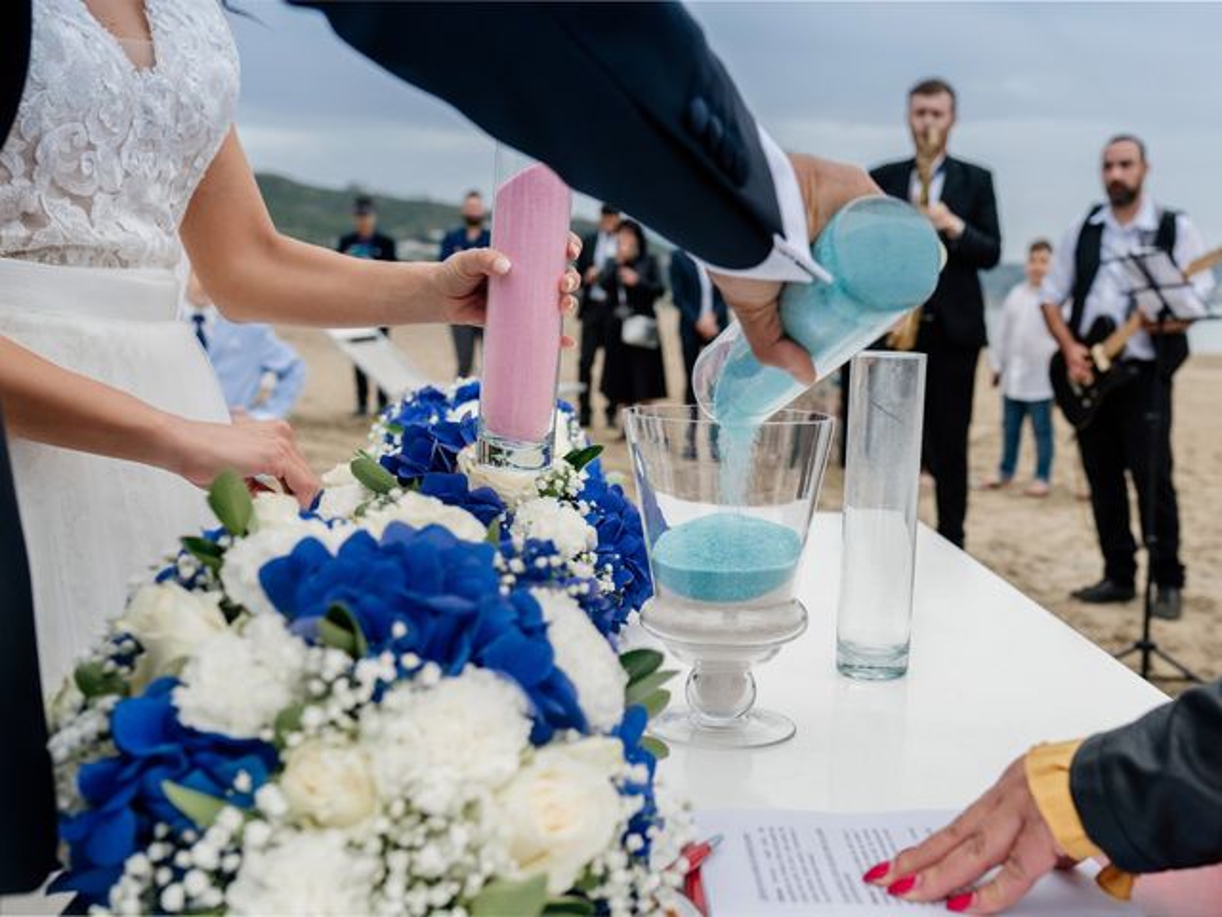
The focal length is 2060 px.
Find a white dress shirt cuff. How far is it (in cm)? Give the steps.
Pixel: (791, 224)
Edge pixels: (762, 128), (787, 279)
Apparent span = √((787 - 762)² + (279 - 128)²) = 153 px
True span ≈ 8.6 cm
Distance from the camera = focal length · true span / apparent span = 2060 · 8.6 / 153 = 115.8 cm
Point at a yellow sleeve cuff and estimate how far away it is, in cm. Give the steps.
Pixel: (1066, 812)
Edge pixels: (1035, 747), (1114, 896)
Apparent span = √((1114 - 1035)² + (896 - 747)²) = 169 px
True span ≈ 9.5 cm
Distance from the camera = focal length · true span / apparent span = 2060 · 9.5 / 169 = 115.8 cm
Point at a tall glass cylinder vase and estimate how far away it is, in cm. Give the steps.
Pixel: (879, 512)
Edge pixels: (871, 677), (886, 352)
Apparent span = √((886 - 871)² + (677 - 352)²) = 325 px
True span ≈ 25.2 cm
Distance from the camera = focal length · true span / apparent span = 2060 · 25.2 / 325 = 159.7 cm
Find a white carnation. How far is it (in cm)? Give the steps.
Pixel: (445, 740)
Edge pixels: (373, 765), (526, 711)
Apparent span = √((526 - 373)² + (765 - 711)²) = 162 px
True span ≈ 7.6 cm
Distance from the camera = focal length · true span / apparent span = 2060 · 7.6 / 162 = 96.6 cm
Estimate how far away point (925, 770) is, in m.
1.400
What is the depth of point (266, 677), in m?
0.983
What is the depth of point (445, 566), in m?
1.036
